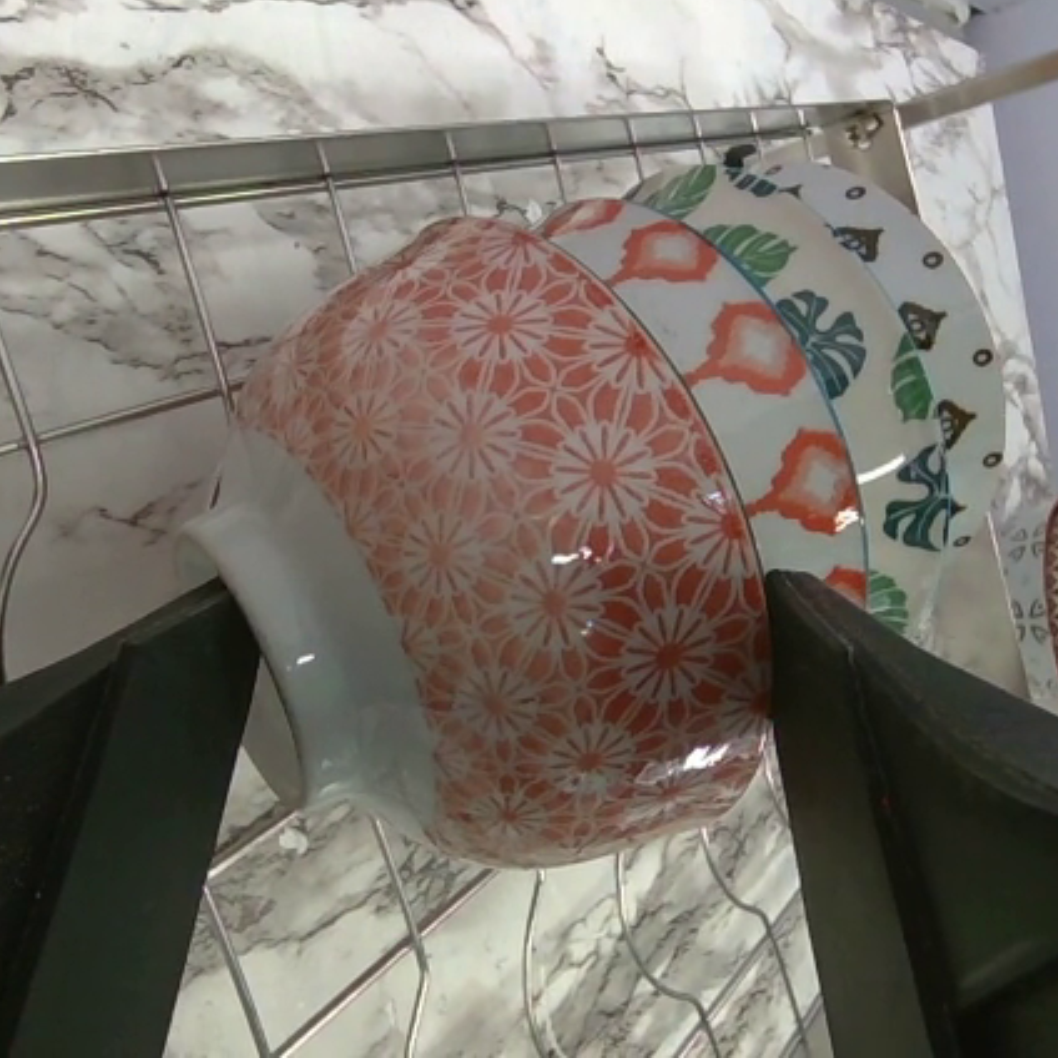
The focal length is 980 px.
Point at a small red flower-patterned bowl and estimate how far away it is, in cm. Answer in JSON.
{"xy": [477, 535], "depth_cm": 12.5}
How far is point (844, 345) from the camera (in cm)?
17.1
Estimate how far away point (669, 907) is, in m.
0.340
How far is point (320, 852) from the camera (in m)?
0.243
